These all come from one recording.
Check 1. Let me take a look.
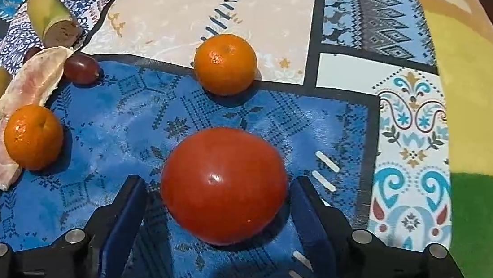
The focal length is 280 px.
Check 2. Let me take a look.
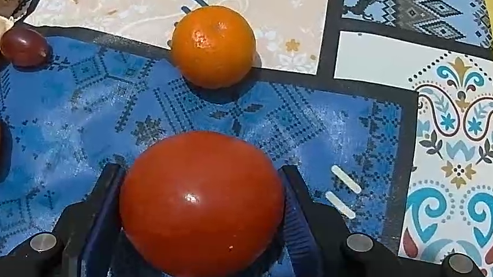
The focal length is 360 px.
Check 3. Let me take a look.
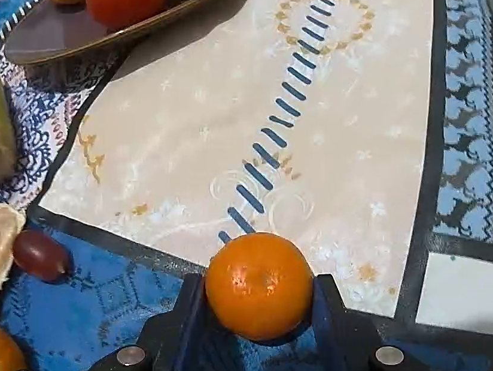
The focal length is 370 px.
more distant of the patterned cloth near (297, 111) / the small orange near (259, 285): patterned cloth
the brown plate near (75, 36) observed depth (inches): 8.7
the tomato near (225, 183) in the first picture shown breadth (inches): 1.8
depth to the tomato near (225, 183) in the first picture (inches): 3.6
